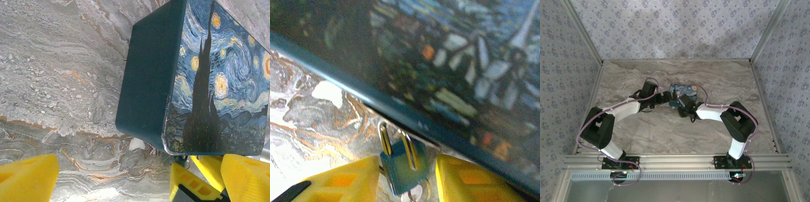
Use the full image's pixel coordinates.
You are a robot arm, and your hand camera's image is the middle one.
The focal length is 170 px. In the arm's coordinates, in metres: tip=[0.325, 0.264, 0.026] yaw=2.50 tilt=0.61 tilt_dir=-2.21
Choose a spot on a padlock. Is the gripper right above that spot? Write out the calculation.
Padlock: pixel (404, 169)
Going straight down, the gripper lands at: (407, 163)
Gap right in the image ≈ -0.002 m
Gap up in the image ≈ -0.002 m
Image right, in the arm's axes = (cos(yaw), sin(yaw)) = (cos(2.50), sin(2.50)) = (-0.801, 0.598)
Image up, in the arm's axes = (-sin(yaw), cos(yaw)) = (-0.598, -0.801)
Move = gap right × image right + gap up × image up = -0.002 × (-0.801, 0.598) + (-0.002) × (-0.598, -0.801) = (0.003, 0.000) m
Target = tip + move = (0.325, 0.264) + (0.003, 0.000) = (0.328, 0.264) m
Distance to move = √(0.003² + 0.000²) = 0.003 m
Lined up (within 0.02 m)? 0.003 < 0.02, so yes
